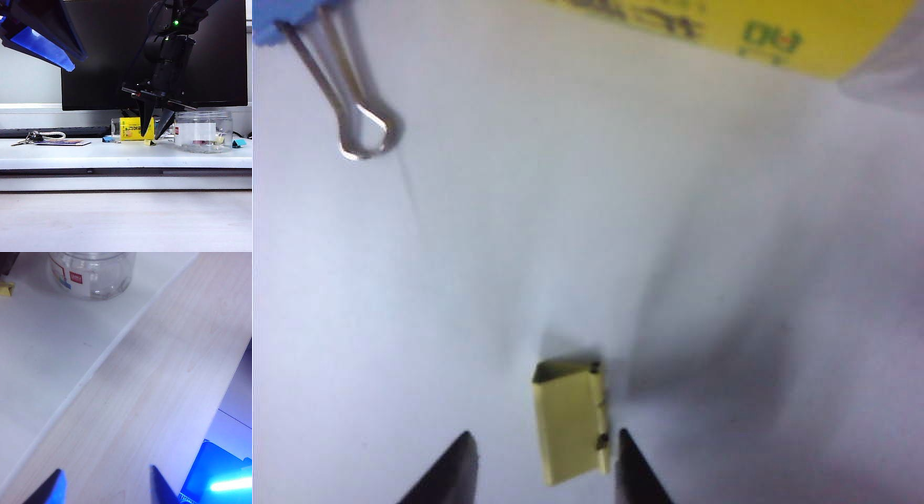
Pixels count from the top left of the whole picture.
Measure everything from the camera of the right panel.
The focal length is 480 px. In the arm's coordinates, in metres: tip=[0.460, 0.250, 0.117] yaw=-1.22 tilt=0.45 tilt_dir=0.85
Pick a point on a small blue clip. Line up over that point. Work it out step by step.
Small blue clip: at (284, 20)
Where the gripper would land: (570, 403)
Gap right in the image ≈ -0.067 m
Gap up in the image ≈ 0.085 m
Image right, in the arm's axes = (cos(yaw), sin(yaw)) = (cos(-1.22), sin(-1.22)) = (0.344, -0.939)
Image up, in the arm's axes = (-sin(yaw), cos(yaw)) = (0.939, 0.344)
Move = gap right * image right + gap up * image up = -0.067 * (0.344, -0.939) + 0.085 * (0.939, 0.344) = (0.057, 0.092) m
Goal = tip + move = (0.460, 0.250) + (0.057, 0.092) = (0.517, 0.342) m
Length of the move = sqrt(0.057^2 + 0.092^2) = 0.108 m
Lined up before moving (within 0.02 m)? 0.108 >= 0.02, so no
